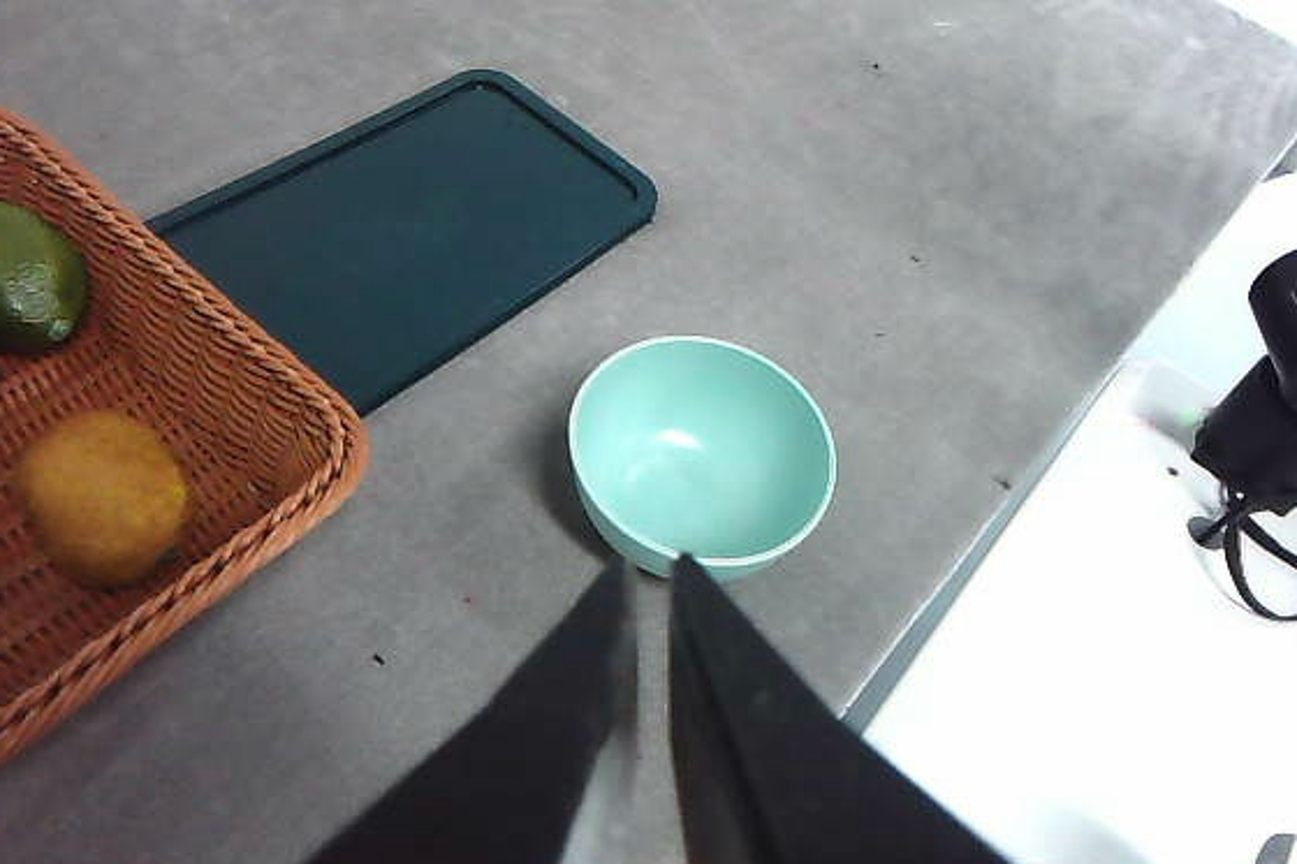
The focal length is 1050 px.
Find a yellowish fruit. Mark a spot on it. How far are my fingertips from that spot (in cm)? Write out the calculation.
Where the fingertips would meet: at (662, 587), depth ≈ 12.3 cm
Yellowish fruit: at (105, 494), depth ≈ 39.5 cm
Forward = object depth - fingertip depth = 39.5 - 12.3 = 27.2 cm
Right of the fingertips ≈ -20.6 cm
Down from the fingertips ≈ 3.0 cm
Total distance = sqrt(forward^2 + right^2 + down^2) = sqrt(27.2^2 + (-20.6)^2 + 3.0^2) = 34.3 cm
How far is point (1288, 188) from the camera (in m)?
0.883
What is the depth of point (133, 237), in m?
0.465
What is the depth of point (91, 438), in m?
0.406
